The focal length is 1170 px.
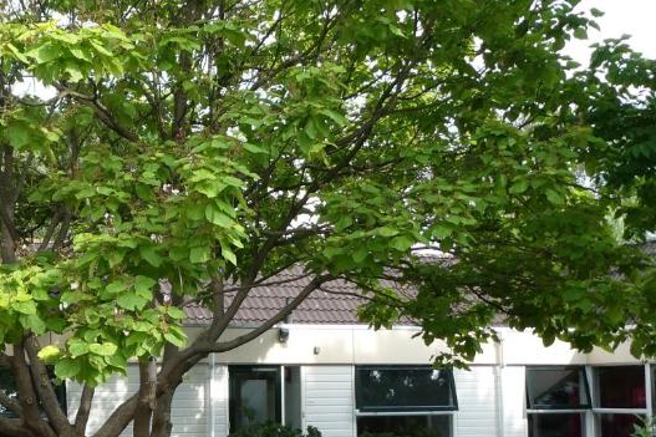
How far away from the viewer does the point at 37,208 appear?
1356 centimetres

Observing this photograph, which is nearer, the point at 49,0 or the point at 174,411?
the point at 49,0

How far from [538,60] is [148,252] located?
4.16 meters

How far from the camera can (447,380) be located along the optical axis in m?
21.9

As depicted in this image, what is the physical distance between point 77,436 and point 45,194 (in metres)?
3.49

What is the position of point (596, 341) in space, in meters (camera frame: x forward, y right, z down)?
(11.74, 2.69, 1.23)

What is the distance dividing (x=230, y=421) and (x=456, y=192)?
455 inches

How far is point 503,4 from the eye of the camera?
33.8 feet

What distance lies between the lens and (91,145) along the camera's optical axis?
428 inches

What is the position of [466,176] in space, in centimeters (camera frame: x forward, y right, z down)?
(1004, 118, -36)

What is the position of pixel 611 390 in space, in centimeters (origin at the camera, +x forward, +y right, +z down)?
(2334, 565, 342)

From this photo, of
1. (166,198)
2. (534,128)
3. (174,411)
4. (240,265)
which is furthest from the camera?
(174,411)

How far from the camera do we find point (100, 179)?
9.59 metres

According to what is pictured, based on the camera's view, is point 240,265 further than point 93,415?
No

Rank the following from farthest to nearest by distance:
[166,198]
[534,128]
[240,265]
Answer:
[240,265] → [534,128] → [166,198]

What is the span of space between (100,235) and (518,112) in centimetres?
434

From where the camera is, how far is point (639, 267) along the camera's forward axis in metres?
11.2

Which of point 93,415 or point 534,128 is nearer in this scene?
point 534,128

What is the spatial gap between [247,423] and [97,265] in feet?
36.0

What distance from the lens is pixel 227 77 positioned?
11.5 meters

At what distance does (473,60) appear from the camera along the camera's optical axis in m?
11.4

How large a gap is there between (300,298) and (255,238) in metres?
0.88

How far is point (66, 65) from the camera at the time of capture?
8.48 meters
